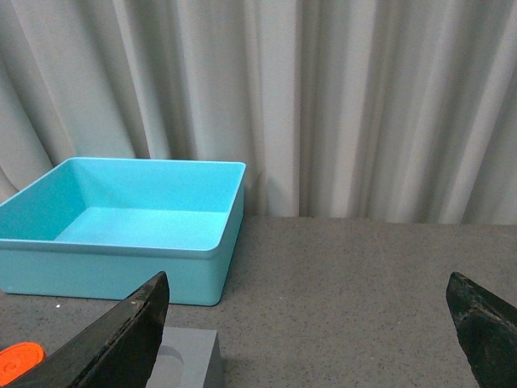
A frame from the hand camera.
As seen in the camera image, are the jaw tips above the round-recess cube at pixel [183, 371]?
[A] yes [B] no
[A] yes
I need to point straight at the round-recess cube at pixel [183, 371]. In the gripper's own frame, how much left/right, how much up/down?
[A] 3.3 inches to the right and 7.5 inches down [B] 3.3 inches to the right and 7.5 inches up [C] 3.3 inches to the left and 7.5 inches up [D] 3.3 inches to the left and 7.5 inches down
[D] 3.3 inches to the left and 7.5 inches down
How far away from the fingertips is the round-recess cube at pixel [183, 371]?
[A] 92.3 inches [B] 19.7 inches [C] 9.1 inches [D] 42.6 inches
[C] 9.1 inches
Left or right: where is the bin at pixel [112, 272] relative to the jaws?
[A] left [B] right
[A] left
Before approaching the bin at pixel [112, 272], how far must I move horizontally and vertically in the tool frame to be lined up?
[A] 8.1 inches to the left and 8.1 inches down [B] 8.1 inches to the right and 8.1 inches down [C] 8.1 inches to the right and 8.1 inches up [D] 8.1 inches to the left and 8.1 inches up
[A] 8.1 inches to the left and 8.1 inches down
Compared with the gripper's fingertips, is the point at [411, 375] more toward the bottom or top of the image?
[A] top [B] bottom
[B] bottom
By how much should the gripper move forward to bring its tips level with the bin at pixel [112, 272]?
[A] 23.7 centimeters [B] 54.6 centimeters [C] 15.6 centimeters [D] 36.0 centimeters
[A] 23.7 centimeters
